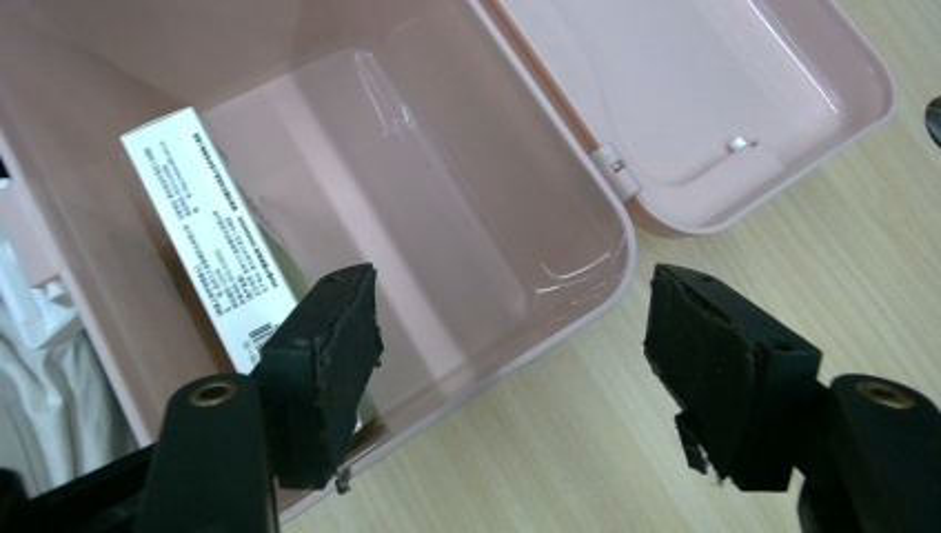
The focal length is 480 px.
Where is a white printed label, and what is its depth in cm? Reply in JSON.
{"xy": [205, 234], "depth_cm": 17.3}
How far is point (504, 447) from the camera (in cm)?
26.0
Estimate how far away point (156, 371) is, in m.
0.15
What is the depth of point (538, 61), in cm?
17.8
